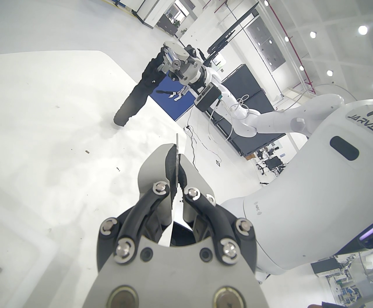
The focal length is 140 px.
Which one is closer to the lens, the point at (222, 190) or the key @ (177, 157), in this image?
The key @ (177, 157)
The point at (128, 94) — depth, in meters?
Approximately 0.598 meters
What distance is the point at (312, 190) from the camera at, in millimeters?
Approximately 282 millimeters
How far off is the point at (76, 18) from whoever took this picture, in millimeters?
Approximately 1798 millimeters
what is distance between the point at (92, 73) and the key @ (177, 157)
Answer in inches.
Approximately 22.8 inches
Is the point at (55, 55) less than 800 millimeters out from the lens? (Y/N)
Y
